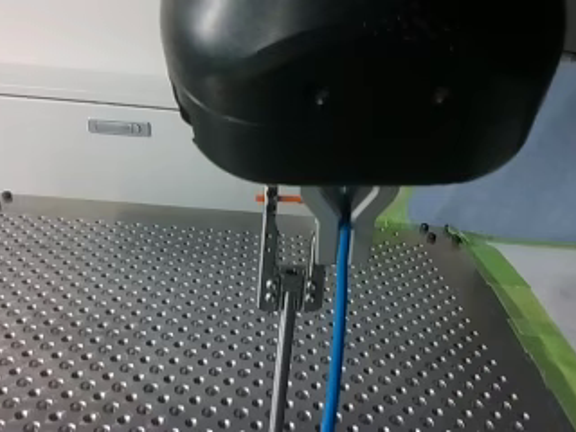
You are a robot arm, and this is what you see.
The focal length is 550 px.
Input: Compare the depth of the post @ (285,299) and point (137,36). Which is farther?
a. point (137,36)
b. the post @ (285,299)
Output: a
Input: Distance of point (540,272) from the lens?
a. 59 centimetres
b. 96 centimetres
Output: a
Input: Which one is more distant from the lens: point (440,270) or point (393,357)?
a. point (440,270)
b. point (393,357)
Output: a
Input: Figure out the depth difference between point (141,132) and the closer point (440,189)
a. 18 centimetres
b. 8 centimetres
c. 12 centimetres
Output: a
